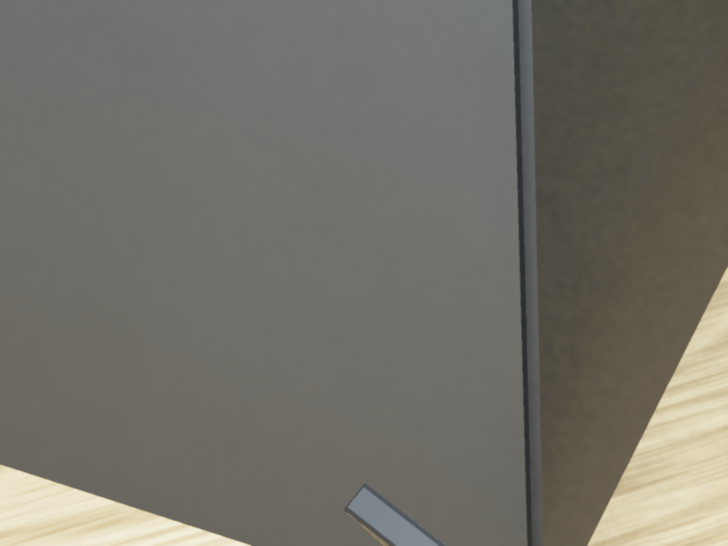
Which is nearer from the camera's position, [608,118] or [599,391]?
[608,118]

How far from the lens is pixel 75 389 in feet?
2.890

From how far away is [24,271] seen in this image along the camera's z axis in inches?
33.46

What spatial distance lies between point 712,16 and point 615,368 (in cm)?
11.0

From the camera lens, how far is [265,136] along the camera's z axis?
0.761 metres

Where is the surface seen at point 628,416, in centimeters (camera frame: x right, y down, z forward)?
(8.3, 4.5, 89.6)

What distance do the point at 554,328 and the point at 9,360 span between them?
0.621ft

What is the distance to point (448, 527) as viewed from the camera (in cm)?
84.7

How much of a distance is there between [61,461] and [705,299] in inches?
8.69

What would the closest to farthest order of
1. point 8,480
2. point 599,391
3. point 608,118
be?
point 608,118
point 599,391
point 8,480

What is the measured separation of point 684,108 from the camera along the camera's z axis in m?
0.859

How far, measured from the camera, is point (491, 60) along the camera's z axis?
706 mm

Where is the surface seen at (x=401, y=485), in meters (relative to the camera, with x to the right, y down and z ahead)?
(0.011, 0.063, 0.843)

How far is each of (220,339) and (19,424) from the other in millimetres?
105

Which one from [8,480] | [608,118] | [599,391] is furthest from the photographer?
[8,480]

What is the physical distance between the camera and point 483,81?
712 mm

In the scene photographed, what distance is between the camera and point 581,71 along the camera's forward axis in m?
0.747

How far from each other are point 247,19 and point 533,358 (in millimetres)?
127

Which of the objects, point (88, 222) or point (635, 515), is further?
point (635, 515)

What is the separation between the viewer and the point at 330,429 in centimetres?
83.9

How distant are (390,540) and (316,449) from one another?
0.614 ft

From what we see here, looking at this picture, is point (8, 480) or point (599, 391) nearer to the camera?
point (599, 391)

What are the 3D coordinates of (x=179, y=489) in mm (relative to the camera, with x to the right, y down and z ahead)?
(-58, 68, 894)
